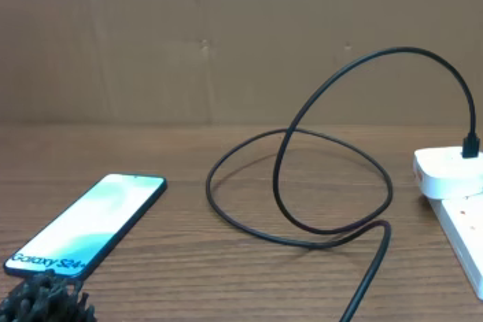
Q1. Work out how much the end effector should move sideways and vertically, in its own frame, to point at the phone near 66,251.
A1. 207 mm left, 174 mm down

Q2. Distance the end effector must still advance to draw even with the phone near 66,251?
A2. 235 mm

